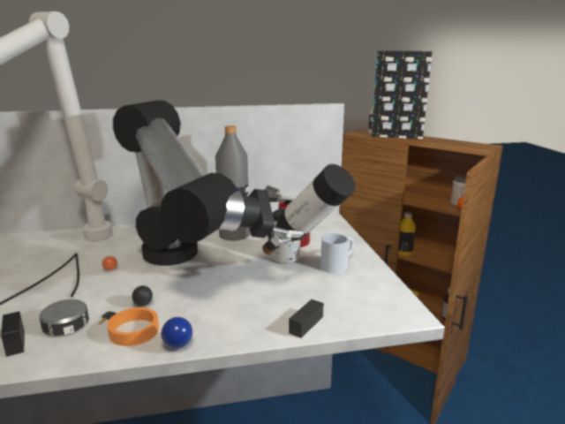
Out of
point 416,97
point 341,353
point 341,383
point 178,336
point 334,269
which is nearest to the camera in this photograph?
point 178,336

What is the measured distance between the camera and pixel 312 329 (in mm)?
878

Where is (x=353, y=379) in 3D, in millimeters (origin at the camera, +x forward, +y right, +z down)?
(1812, 282, 665)

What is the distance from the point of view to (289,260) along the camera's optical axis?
1133 mm

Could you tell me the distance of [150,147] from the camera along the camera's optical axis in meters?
0.98

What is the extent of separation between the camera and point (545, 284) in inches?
99.37

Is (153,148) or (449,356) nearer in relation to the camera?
(153,148)

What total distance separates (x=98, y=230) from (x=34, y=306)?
0.34 m

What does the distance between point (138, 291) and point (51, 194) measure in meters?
0.56

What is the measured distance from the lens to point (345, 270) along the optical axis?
1.11 metres

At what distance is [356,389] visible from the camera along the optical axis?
1757 mm

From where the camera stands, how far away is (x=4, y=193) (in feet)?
4.20

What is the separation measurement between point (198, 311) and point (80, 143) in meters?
0.57

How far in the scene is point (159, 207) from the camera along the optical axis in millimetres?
1104

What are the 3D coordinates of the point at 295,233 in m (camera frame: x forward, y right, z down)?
(0.962, 0.027, 0.046)

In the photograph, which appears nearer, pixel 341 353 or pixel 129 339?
pixel 129 339

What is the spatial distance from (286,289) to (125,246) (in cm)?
48.8
